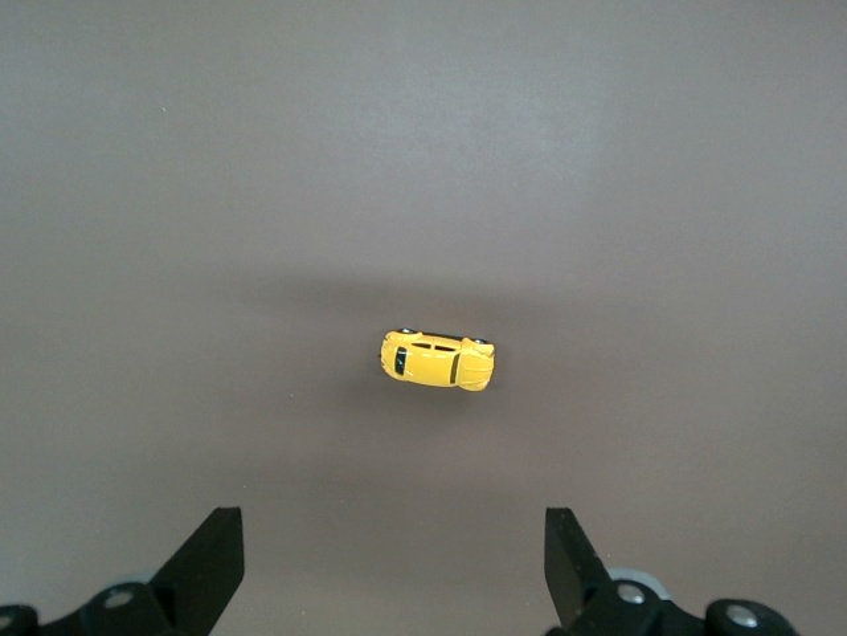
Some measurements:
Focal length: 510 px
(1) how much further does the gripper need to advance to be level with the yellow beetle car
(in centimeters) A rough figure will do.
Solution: 30 cm.
